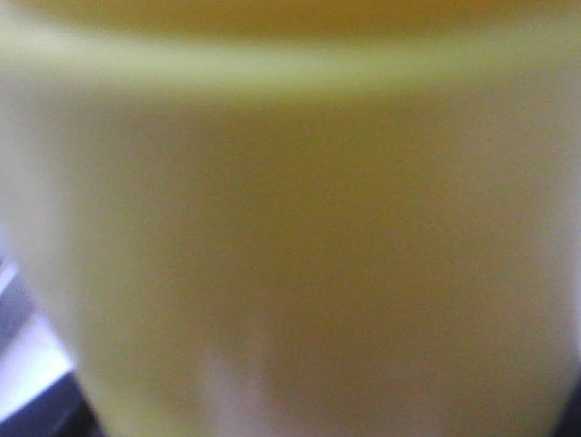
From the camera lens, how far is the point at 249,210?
0.070 metres

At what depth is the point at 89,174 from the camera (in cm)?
7.9

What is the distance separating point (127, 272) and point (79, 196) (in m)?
0.013

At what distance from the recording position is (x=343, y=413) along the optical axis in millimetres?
69

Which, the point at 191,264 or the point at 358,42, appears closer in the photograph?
the point at 191,264

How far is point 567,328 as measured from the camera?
0.277ft

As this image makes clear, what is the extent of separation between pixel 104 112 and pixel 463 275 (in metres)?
0.050

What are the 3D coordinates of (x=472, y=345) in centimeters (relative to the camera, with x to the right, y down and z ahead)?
(2.2, 1.5, 7.4)

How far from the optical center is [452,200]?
2.89 inches

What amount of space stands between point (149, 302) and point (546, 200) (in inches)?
2.03

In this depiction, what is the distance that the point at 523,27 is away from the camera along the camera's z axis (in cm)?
9.4

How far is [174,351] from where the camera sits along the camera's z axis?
71 mm

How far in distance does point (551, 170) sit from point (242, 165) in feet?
0.135

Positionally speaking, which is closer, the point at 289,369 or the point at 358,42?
the point at 289,369

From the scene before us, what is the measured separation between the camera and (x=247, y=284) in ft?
0.225

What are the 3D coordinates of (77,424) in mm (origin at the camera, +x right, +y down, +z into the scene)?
(-22, 21, 66)

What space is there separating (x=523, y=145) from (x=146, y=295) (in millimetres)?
51

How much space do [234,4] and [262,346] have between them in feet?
0.184

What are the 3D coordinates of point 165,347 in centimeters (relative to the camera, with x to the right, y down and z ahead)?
(-1.4, 1.4, 7.1)

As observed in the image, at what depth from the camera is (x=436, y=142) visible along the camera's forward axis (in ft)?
0.249
